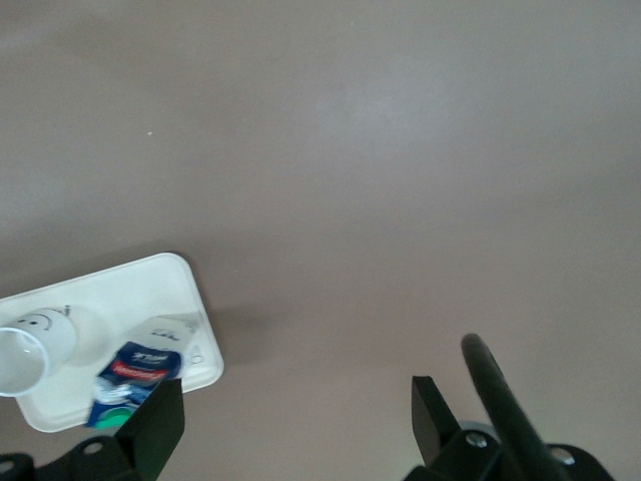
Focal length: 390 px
<question>Say the depth of pixel (x=240, y=167). Use millimeters. A rough figure will do. Return JSON.</question>
<answer>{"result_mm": 568}</answer>
<question>Find the distance between pixel (x=411, y=273) and pixel (x=570, y=380). Use millimeters. A rough figure will do. Return JSON.</question>
<answer>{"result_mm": 362}</answer>
<question>Tell me which of pixel (x=570, y=380) and pixel (x=435, y=130) is more distant from the lens. Return JSON.</question>
<answer>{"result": "pixel (x=570, y=380)"}</answer>
<question>How far from the camera would you say pixel (x=24, y=247) is, in millimeters? A rough figure will do. Return JSON.</question>
<answer>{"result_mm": 557}</answer>
<question>Between pixel (x=240, y=167) and pixel (x=435, y=130), what's the distance, in millimeters? A rough figure will do. Return JSON.</question>
<answer>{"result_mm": 296}</answer>
<question>Say whether pixel (x=411, y=273) is located less than 1400 mm from the camera that shot this. Return JSON.</question>
<answer>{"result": true}</answer>
<question>Checking: how far is pixel (x=589, y=233) from pixel (x=24, y=247), in millimeters? A rough figure will do. Return JSON.</question>
<answer>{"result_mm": 878}</answer>
<question>I need to know if pixel (x=589, y=233) is closer than 400 mm to the camera. Return JSON.</question>
<answer>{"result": false}</answer>
